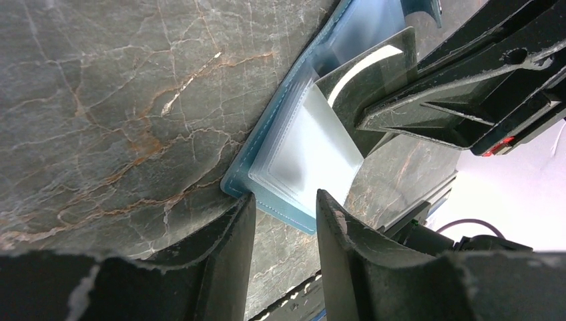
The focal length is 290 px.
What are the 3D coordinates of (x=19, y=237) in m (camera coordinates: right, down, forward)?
(-0.079, 0.022, 0.085)

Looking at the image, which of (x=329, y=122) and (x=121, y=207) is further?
(x=329, y=122)

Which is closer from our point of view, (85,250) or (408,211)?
(85,250)

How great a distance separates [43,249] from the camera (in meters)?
0.09

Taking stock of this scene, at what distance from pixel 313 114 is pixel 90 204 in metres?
0.10

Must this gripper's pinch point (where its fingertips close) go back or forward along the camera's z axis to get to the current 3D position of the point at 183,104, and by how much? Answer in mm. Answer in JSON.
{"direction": "back", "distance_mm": 41}

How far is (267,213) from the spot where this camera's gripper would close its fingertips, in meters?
0.02

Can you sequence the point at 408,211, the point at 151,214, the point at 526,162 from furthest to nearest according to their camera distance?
the point at 526,162 > the point at 408,211 > the point at 151,214

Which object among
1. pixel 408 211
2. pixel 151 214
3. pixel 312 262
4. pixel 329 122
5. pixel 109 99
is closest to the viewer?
pixel 109 99

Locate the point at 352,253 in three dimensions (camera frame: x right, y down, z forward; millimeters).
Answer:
(16, 23, 72)

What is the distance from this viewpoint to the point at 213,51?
0.360ft

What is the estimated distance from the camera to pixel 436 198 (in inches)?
21.94

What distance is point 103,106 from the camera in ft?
0.29

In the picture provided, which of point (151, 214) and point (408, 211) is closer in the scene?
point (151, 214)

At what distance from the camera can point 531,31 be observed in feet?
0.45

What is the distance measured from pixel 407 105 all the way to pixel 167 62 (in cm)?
12.5

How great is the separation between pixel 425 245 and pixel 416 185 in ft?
0.27

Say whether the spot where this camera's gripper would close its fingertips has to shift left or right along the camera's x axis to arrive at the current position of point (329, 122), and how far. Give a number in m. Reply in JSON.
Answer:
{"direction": "right", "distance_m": 0.025}

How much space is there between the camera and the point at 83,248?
100 mm

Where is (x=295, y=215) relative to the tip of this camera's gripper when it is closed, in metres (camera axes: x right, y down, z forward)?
(0.007, 0.013, 0.023)

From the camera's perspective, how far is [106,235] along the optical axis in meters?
0.10

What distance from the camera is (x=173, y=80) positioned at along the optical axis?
0.10m

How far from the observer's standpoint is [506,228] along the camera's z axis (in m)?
0.59

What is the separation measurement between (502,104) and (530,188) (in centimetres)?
52.6

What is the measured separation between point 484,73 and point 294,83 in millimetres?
96

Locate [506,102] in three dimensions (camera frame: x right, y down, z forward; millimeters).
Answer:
(125, -33, 163)

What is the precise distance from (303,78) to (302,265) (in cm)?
15.0
